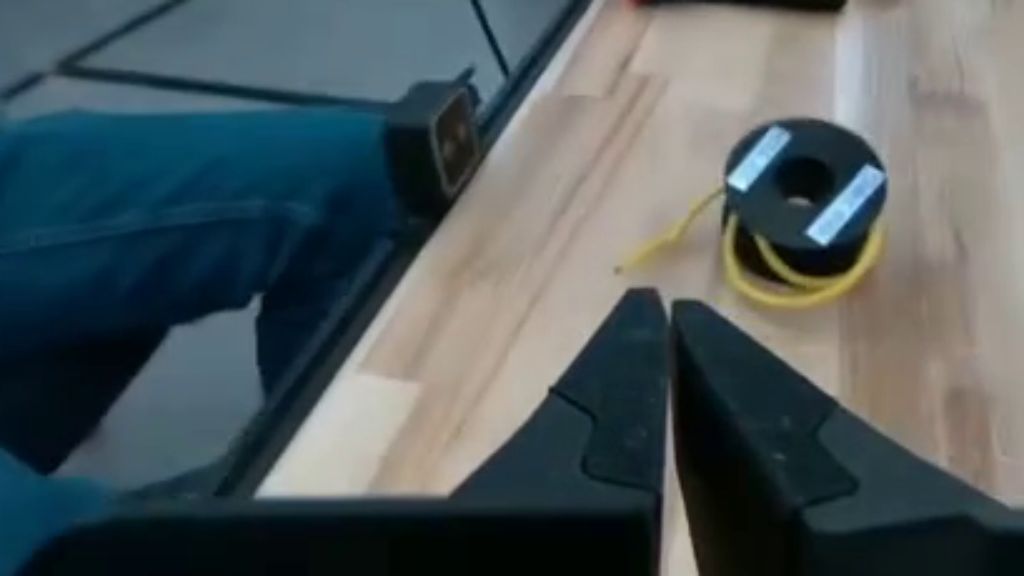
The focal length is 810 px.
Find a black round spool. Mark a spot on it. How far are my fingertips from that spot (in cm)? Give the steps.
Where the fingertips would meet: at (671, 328), depth ≈ 10.9 cm
Black round spool: at (802, 181), depth ≈ 35.4 cm
Forward = object depth - fingertip depth = 35.4 - 10.9 = 24.5 cm
Right of the fingertips ≈ 8.1 cm
Down from the fingertips ≈ -2.2 cm
Distance = √(forward² + right² + down²) = √(24.5² + 8.1² + (-2.2)²) = 25.9 cm
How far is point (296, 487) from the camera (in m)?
0.28
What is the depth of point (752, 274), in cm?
36.1
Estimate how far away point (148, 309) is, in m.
0.66
